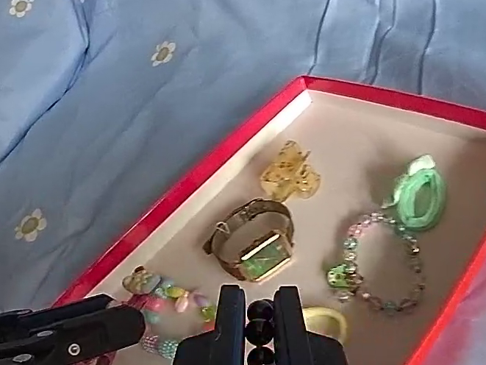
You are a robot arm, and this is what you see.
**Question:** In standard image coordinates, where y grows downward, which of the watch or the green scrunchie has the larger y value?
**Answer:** the watch

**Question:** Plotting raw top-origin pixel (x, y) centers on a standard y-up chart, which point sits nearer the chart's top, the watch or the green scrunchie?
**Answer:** the watch

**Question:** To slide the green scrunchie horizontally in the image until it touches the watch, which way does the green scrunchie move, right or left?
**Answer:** left

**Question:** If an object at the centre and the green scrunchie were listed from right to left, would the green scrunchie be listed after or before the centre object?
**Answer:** before

